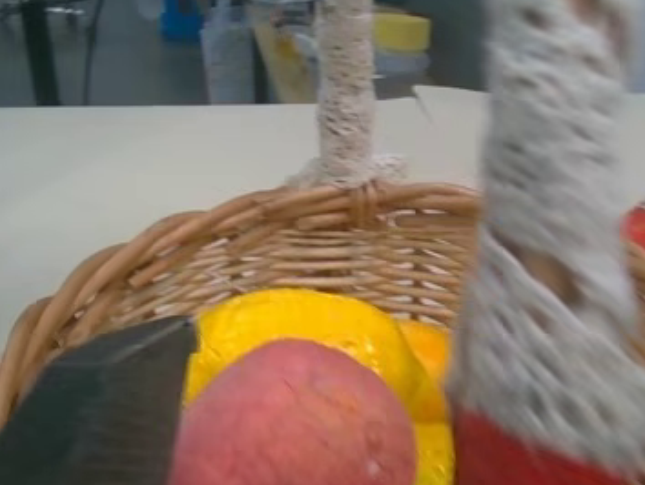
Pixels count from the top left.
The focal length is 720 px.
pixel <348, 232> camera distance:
253 mm
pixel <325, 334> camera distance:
200 mm
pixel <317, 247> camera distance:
250 mm
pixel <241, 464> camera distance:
140 mm
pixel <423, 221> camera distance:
255 mm
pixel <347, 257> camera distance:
253 mm
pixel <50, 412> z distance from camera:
69 mm
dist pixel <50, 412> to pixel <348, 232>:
188 mm
